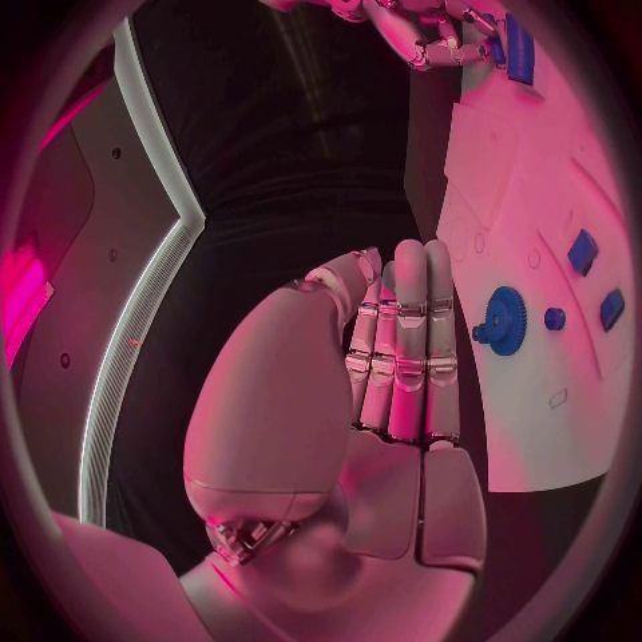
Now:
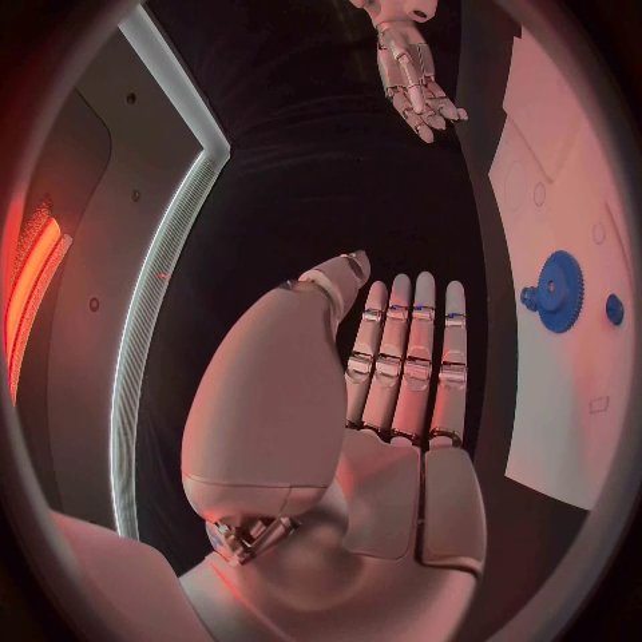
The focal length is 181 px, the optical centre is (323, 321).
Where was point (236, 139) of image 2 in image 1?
[210, 211]
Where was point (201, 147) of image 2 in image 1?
[178, 216]
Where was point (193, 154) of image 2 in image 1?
[170, 221]
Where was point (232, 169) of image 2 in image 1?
[205, 240]
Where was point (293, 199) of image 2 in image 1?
[264, 273]
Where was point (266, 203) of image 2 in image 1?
[238, 277]
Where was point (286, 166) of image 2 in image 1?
[257, 241]
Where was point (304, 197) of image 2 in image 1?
[274, 271]
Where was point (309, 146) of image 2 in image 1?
[278, 222]
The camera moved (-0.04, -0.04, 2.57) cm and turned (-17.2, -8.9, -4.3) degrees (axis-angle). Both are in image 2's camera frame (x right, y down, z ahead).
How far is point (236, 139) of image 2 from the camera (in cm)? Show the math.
Match in image 1: (210, 211)
Lens distortion: too large to triangulate
Estimated depth: about 113.4 cm
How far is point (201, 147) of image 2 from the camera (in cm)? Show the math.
Match in image 1: (178, 216)
Lens distortion: too large to triangulate
Estimated depth: about 101.9 cm
